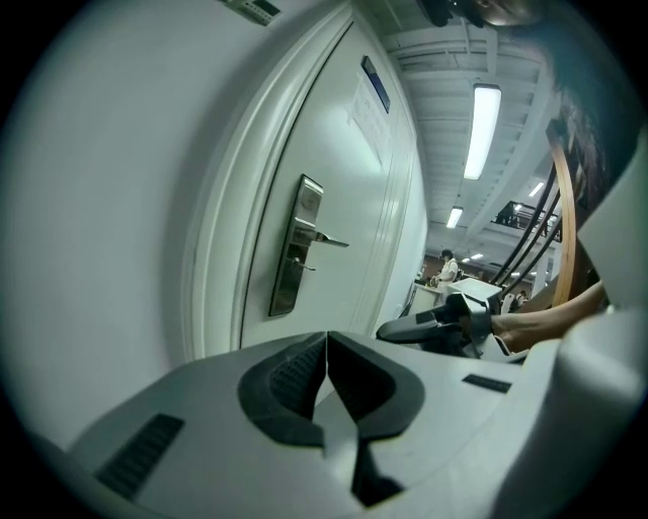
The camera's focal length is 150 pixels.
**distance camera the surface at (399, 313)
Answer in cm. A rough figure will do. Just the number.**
234

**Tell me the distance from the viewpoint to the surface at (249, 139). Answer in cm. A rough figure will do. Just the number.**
19

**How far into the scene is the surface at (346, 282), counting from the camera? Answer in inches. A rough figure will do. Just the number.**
23

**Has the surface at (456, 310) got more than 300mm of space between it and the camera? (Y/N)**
N

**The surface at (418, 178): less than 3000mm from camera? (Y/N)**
Y

